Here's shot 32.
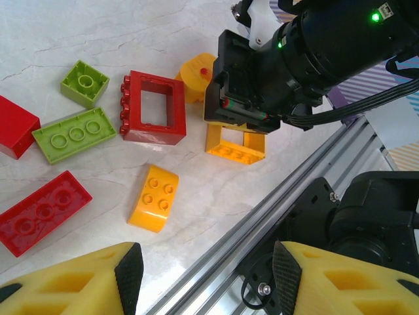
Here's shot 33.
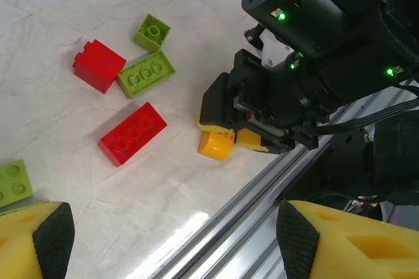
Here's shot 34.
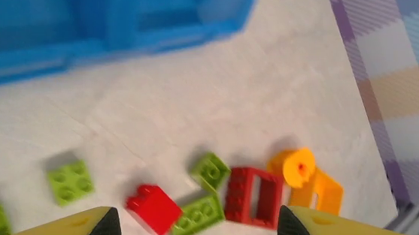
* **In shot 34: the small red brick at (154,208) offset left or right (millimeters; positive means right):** -39
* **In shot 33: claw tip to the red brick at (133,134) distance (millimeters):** 214
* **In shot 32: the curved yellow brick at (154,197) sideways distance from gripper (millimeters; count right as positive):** -48
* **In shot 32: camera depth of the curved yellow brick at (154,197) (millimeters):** 241
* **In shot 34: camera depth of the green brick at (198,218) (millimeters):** 316
